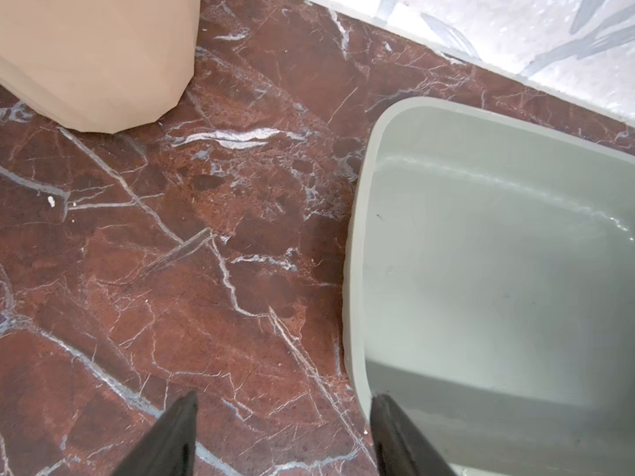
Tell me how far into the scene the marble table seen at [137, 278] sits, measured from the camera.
21.3 cm
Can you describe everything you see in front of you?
I see a reddish-brown surface with white, marble-like veins. A pale grey-green container with rounded corners sits on the right, and part of a beige, faceted object shows at the top left. A whitish patterned surface fills the top right corner, and two dark gripper fingers reach in from the bottom edge.
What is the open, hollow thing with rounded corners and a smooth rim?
A plastic-looking tub or tray
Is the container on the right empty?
Yes, it looks empty.
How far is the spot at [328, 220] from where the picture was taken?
27.2 cm
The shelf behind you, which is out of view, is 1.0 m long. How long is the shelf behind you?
The shelf behind me is 1.0 m long.
